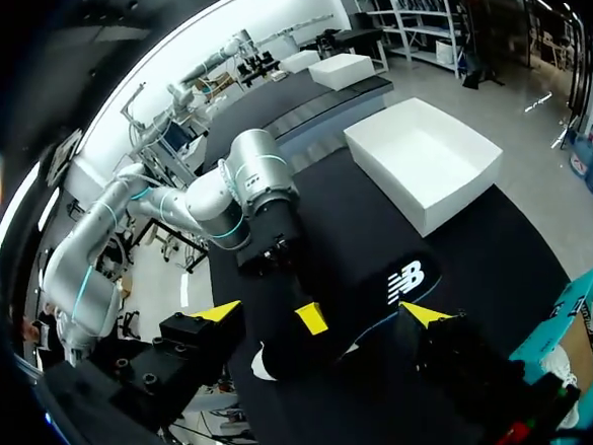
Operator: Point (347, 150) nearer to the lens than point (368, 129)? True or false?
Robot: false
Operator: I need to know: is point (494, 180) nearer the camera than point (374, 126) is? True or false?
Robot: true
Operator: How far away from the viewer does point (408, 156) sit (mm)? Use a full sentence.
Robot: From the lens, point (408, 156) is about 612 millimetres away.
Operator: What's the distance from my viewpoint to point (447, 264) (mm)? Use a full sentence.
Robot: The estimated depth of point (447, 264) from the camera is 405 millimetres.
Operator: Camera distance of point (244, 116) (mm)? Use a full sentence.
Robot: From where the picture was taken, point (244, 116) is about 1519 millimetres away.
